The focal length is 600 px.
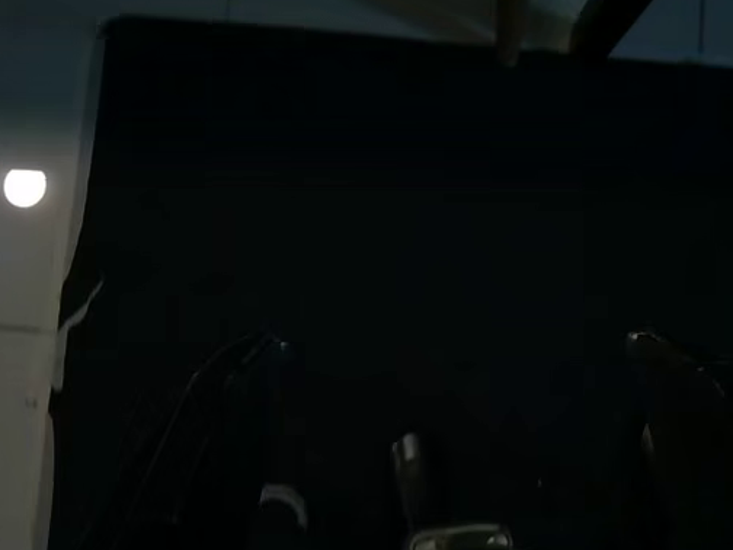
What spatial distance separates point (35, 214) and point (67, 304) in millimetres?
114

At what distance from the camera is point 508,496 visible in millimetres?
661

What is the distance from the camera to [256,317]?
0.692m

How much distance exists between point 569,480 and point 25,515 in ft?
2.019

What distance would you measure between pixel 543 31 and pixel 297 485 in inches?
24.05

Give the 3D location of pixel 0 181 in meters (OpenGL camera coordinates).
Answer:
(-0.430, 0.111, -0.721)

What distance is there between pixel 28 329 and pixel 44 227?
119 mm

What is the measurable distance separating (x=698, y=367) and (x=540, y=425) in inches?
24.28

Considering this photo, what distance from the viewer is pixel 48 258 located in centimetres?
71.1

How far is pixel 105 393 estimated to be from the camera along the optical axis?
69.4 cm

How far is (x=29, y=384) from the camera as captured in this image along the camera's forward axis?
0.701 metres

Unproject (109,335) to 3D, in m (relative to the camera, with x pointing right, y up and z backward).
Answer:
(-0.294, -0.069, -0.700)

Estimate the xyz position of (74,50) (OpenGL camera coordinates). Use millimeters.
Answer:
(-351, 272, -732)

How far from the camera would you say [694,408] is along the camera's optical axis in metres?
0.085

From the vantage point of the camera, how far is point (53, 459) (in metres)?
0.693

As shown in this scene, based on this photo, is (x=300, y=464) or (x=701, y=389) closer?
(x=701, y=389)

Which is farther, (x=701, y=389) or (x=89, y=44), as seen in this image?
(x=89, y=44)

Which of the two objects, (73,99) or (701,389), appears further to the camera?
(73,99)

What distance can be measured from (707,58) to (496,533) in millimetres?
638

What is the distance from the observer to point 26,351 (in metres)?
0.704

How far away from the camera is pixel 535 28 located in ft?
2.325
